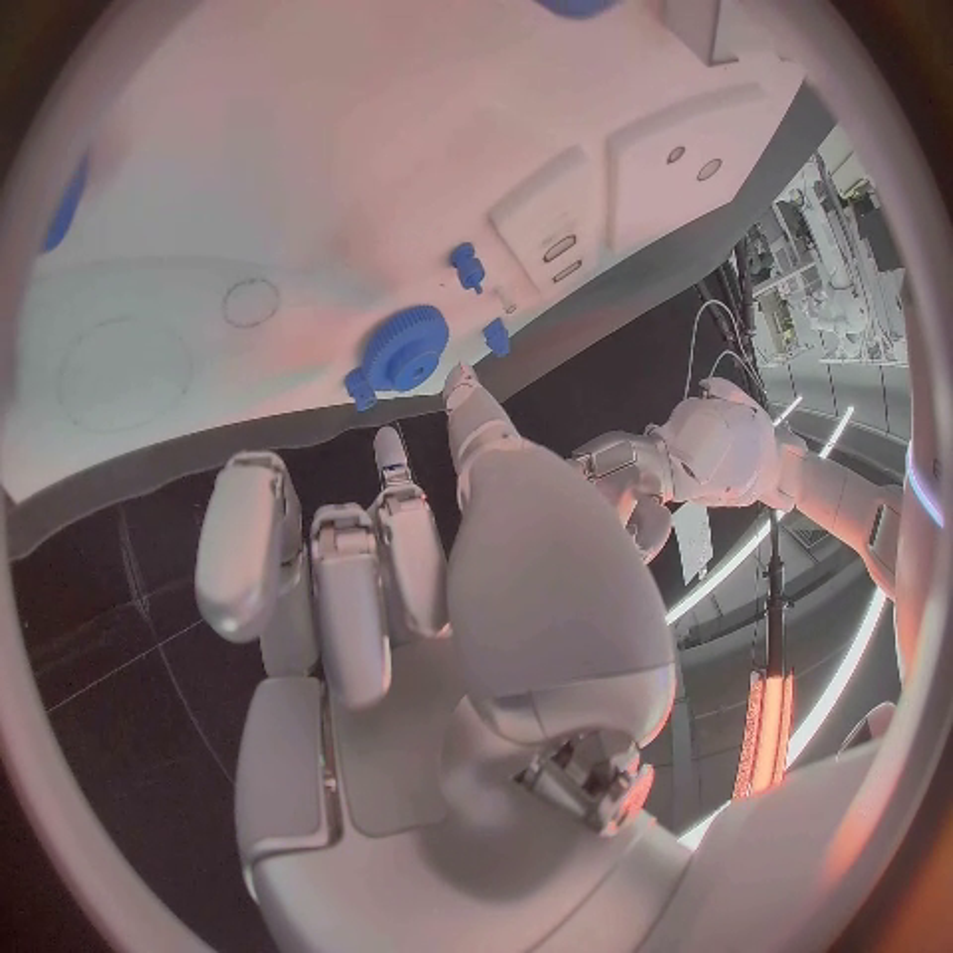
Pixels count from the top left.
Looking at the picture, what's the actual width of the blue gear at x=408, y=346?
6 cm

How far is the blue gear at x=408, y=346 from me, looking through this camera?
15 cm

